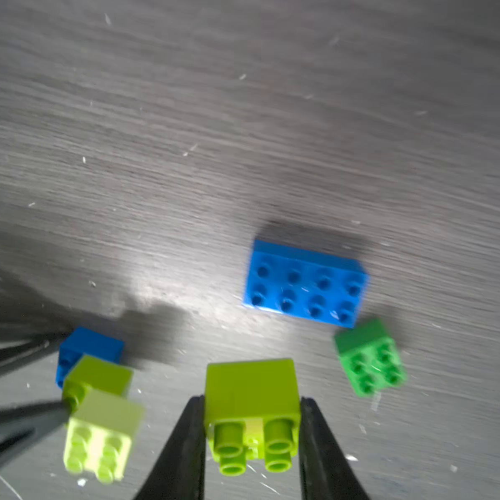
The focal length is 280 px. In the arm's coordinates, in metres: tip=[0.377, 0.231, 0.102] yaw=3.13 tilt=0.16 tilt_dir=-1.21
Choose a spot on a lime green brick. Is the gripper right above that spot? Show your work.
Lime green brick: pixel (253, 413)
Spot straight below the gripper: (264, 400)
Error right in the image ~ -0.004 m
Error up in the image ~ -0.002 m
Image right, in the arm's axes = (cos(yaw), sin(yaw)) = (cos(3.13), sin(3.13)) = (-1.000, 0.012)
Image up, in the arm's axes = (-sin(yaw), cos(yaw)) = (-0.012, -1.000)
Move = error right * image right + error up * image up = -0.004 * (-1.000, 0.012) + (-0.002) * (-0.012, -1.000) = (0.004, 0.002) m
Goal = tip + move = (0.377, 0.231) + (0.004, 0.002) = (0.381, 0.233) m
Distance to move = sqrt(0.004**2 + 0.002**2) = 0.004 m
Lined up (within 0.02 m)? 0.004 < 0.02, so yes
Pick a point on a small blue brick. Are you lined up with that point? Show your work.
Small blue brick: pixel (303, 283)
Spot straight below the gripper: (264, 400)
Error right in the image ~ 0.018 m
Error up in the image ~ 0.016 m
Image right, in the arm's axes = (cos(yaw), sin(yaw)) = (cos(3.13), sin(3.13)) = (-1.000, 0.012)
Image up, in the arm's axes = (-sin(yaw), cos(yaw)) = (-0.012, -1.000)
Move = error right * image right + error up * image up = 0.018 * (-1.000, 0.012) + 0.016 * (-0.012, -1.000) = (-0.018, -0.016) m
Goal = tip + move = (0.377, 0.231) + (-0.018, -0.016) = (0.359, 0.215) m
Distance to move = sqrt((-0.018)**2 + (-0.016)**2) = 0.024 m
Lined up (within 0.02 m)? 0.024 >= 0.02, so no
